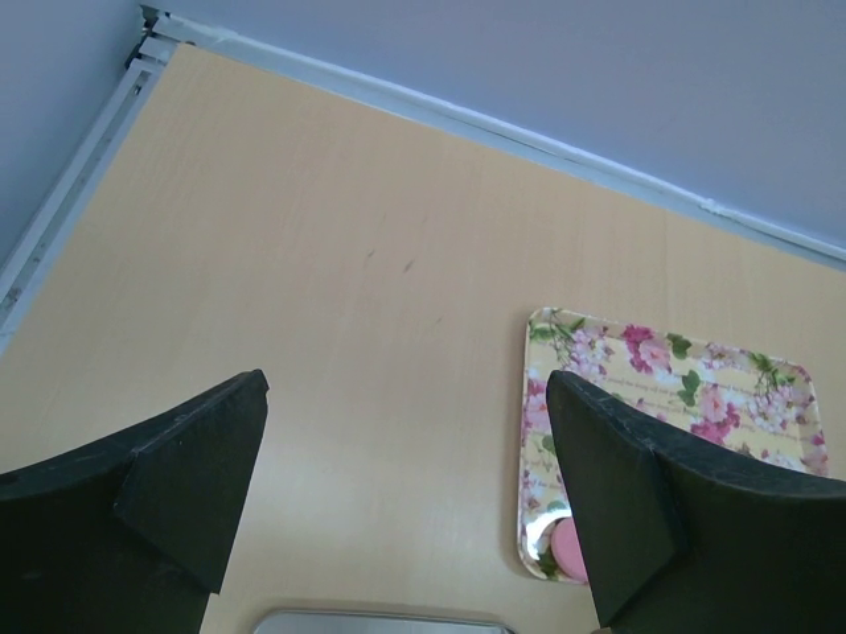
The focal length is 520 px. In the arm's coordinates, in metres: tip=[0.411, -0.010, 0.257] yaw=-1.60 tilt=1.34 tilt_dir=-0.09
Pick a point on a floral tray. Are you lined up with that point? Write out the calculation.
Floral tray: pixel (750, 402)
Where the gripper would land if lowered straight down: (333, 490)
Offset right in the image ≈ 0.376 m
Offset up in the image ≈ 0.088 m
Image right, in the arm's axes = (cos(yaw), sin(yaw)) = (cos(-1.60), sin(-1.60)) = (-0.029, -1.000)
Image up, in the arm's axes = (-sin(yaw), cos(yaw)) = (1.000, -0.029)
Move = offset right × image right + offset up × image up = 0.376 × (-0.029, -1.000) + 0.088 × (1.000, -0.029) = (0.077, -0.379) m
New position = tip + move = (0.411, -0.010) + (0.077, -0.379) = (0.488, -0.389) m
Length of the move = √(0.077² + (-0.379)²) = 0.387 m
Lined up (within 0.02 m)? 0.387 ≥ 0.02, so no
